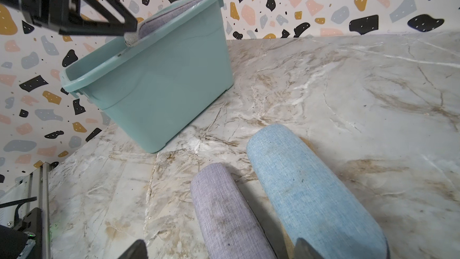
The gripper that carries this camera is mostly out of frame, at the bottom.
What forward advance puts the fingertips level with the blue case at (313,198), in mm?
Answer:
Approximately 52mm.
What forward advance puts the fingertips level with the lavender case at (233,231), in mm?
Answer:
Approximately 63mm.
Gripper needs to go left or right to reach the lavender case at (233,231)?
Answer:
Going by the photo, right.
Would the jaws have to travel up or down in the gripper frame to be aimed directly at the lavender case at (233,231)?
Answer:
It's down.
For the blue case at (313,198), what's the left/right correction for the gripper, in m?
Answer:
Just about 0.076m right.
